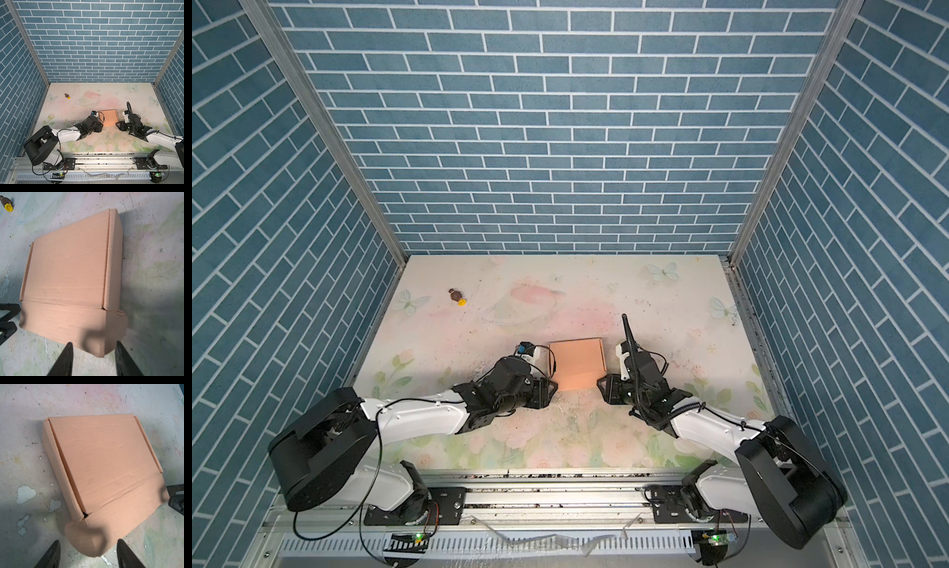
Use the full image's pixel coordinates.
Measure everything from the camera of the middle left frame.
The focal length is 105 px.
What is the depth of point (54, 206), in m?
0.252
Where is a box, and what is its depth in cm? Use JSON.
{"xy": [69, 270], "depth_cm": 12.8}
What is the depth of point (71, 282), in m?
0.123
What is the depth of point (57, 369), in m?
0.065
